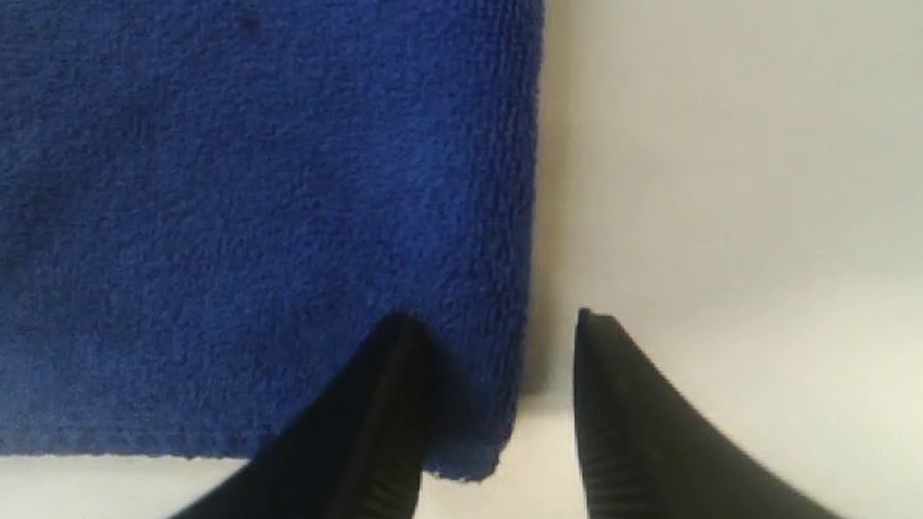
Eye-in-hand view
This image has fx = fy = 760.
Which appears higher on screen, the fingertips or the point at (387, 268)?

the point at (387, 268)

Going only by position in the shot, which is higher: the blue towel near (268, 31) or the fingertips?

the blue towel near (268, 31)

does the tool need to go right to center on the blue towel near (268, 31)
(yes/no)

no

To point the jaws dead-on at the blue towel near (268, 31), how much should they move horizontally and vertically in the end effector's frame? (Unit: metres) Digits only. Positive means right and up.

[-0.037, 0.049]

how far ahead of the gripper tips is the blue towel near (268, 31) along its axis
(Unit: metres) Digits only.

0.024

